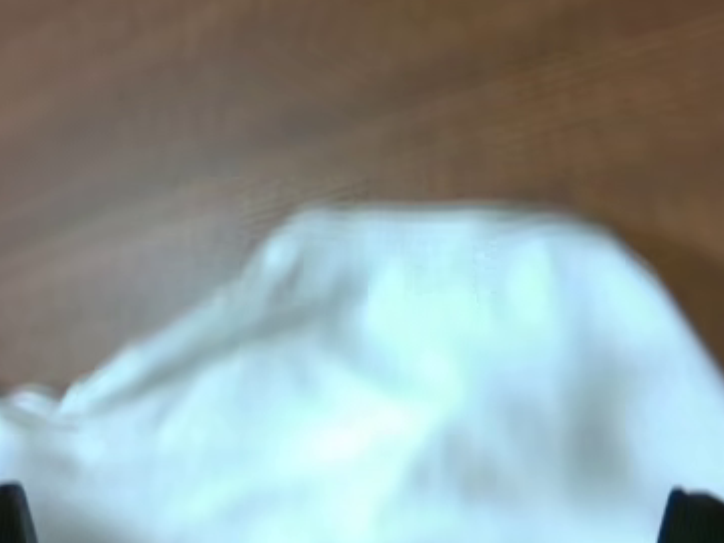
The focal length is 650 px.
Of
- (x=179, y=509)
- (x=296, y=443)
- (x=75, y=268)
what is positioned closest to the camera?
(x=296, y=443)

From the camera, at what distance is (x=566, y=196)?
0.179 meters

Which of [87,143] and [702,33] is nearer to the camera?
[702,33]

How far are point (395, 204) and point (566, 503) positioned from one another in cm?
9.9

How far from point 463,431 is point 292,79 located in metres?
0.128

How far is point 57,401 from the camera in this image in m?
0.267

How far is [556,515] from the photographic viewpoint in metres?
0.176

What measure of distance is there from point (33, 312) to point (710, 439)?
25.6 centimetres

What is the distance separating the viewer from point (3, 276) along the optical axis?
11.28 inches

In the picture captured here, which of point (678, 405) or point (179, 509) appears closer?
point (678, 405)

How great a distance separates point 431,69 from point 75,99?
157 mm

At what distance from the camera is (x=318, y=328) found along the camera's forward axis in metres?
0.213

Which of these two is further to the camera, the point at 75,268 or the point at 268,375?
the point at 75,268

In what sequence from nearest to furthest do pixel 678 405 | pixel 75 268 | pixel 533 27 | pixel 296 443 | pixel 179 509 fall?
pixel 678 405 → pixel 533 27 → pixel 296 443 → pixel 179 509 → pixel 75 268

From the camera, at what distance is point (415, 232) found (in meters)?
0.199

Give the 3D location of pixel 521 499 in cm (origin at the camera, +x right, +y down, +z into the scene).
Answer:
(4.4, 6.4, 18.0)

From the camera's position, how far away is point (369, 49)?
0.685 ft

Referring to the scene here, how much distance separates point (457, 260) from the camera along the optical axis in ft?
0.630

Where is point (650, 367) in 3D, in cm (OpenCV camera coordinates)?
(7.4, 2.5, 16.7)

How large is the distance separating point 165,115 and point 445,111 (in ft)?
0.366

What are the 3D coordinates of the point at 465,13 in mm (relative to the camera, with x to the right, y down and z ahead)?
(31, -77, 195)

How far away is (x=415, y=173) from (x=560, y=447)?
3.51 inches

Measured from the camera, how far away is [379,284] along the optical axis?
203mm
